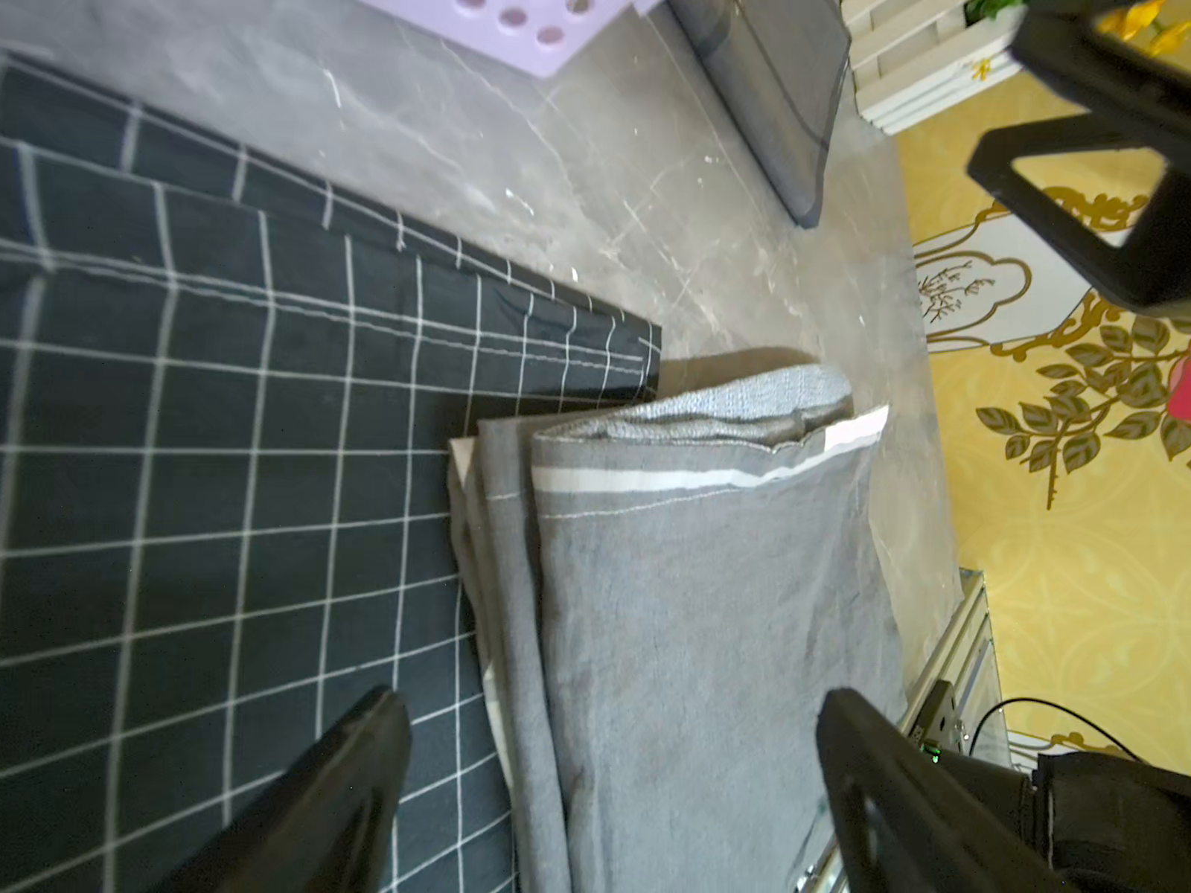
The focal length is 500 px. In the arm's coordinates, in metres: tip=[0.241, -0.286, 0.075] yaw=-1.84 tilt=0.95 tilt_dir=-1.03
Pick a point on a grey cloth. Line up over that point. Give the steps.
Grey cloth: pixel (669, 528)
Where the gripper would land: (449, 653)
Gap right in the picture ≈ 0.073 m
Gap up in the picture ≈ 0.033 m
Picture right, in the arm's axes = (cos(yaw), sin(yaw)) = (cos(-1.84), sin(-1.84)) = (-0.266, -0.964)
Picture up, in the arm's axes = (-sin(yaw), cos(yaw)) = (0.964, -0.266)
Move = gap right × picture right + gap up × picture up = 0.073 × (-0.266, -0.964) + 0.033 × (0.964, -0.266) = (0.012, -0.079) m
Target = tip + move = (0.241, -0.286) + (0.012, -0.079) = (0.253, -0.365) m
Length of the move = √(0.012² + (-0.079)²) = 0.080 m
Lined up before moving (within 0.02 m)? 0.080 ≥ 0.02, so no
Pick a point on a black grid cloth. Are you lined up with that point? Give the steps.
Black grid cloth: pixel (197, 355)
Where the gripper would land: (449, 653)
Gap right in the picture ≈ -0.063 m
Gap up in the picture ≈ 0.068 m
Picture right, in the arm's axes = (cos(yaw), sin(yaw)) = (cos(-1.84), sin(-1.84)) = (-0.266, -0.964)
Picture up, in the arm's axes = (-sin(yaw), cos(yaw)) = (0.964, -0.266)
Move = gap right × picture right + gap up × picture up = -0.063 × (-0.266, -0.964) + 0.068 × (0.964, -0.266) = (0.082, 0.043) m
Target = tip + move = (0.241, -0.286) + (0.082, 0.043) = (0.323, -0.243) m
Length of the move = √(0.082² + 0.043²) = 0.093 m
Lined up (within 0.02 m)? 0.093 ≥ 0.02, so no
